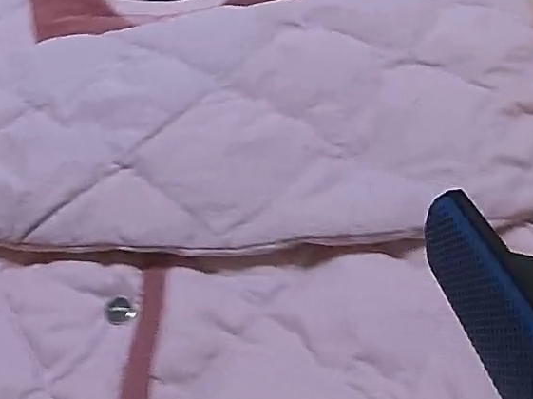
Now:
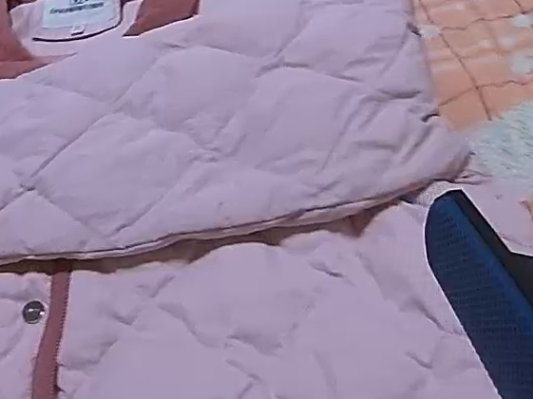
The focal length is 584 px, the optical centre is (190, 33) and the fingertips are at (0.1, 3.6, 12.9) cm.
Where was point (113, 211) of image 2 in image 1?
[228, 204]
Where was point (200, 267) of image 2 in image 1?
[319, 276]
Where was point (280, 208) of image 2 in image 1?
[416, 218]
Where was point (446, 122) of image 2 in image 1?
out of view
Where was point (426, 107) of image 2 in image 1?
out of view
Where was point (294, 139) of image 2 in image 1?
[428, 144]
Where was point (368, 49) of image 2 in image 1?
[503, 58]
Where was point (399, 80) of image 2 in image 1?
out of view
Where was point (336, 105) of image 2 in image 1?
[473, 113]
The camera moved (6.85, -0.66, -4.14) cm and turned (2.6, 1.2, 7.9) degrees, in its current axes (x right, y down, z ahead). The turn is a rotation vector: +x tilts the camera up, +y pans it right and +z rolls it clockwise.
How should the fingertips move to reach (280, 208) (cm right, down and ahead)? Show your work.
Same point in image 1: (416, 218)
Lens distortion: too large to triangulate
Depth ≈ 30.0 cm
Right of the camera ≈ 4.8 cm
Down from the camera ≈ 9.3 cm
Offset = (right, down, depth) - fingertips = (4.8, 9.3, 30.0) - (0.1, 3.6, 12.9) = (4.7, 5.7, 17.1) cm
Is that point where the fingertips would close? no
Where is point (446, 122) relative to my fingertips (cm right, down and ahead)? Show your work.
Same point in image 1: out of view, so can't triangulate
Depth ≈ 32.7 cm
Right of the camera ≈ 15.5 cm
Down from the camera ≈ 5.3 cm
Offset = (right, down, depth) - fingertips = (15.5, 5.3, 32.7) - (0.1, 3.6, 12.9) = (15.4, 1.7, 19.8) cm
Is that point where the fingertips would close? no
